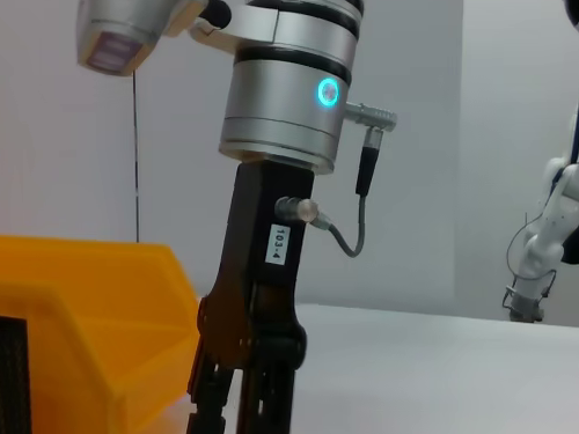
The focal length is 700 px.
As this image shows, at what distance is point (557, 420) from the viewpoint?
1.712 ft

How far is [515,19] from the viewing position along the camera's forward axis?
250.1cm

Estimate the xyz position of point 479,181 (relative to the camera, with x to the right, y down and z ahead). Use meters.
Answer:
(0.703, -0.133, 2.631)

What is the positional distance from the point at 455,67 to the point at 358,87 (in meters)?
0.11

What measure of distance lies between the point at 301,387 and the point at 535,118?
221.2 centimetres

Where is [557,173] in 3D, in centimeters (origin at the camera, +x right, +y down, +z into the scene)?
(78.4, -13.0, 210.0)

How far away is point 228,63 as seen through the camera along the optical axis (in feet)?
2.82

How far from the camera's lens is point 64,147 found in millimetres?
796

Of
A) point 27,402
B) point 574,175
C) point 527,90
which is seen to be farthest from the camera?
point 527,90

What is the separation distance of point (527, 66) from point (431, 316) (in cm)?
197.5

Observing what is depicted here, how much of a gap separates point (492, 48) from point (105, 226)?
2.02m

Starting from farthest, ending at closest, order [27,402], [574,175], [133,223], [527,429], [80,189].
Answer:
1. [574,175]
2. [133,223]
3. [80,189]
4. [527,429]
5. [27,402]

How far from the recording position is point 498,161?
2605mm

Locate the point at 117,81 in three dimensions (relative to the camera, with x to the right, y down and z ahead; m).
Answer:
(-0.210, -0.166, 0.859)

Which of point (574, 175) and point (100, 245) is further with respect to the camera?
point (574, 175)

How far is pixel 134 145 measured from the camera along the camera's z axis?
0.90m

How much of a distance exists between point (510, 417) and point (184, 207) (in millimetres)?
496

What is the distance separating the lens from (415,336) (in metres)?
0.72

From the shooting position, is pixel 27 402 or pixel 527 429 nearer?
pixel 27 402

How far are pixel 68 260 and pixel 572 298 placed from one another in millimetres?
2398

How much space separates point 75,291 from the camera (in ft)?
1.79

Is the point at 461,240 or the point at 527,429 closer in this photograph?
the point at 527,429

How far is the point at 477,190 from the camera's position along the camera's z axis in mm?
2639
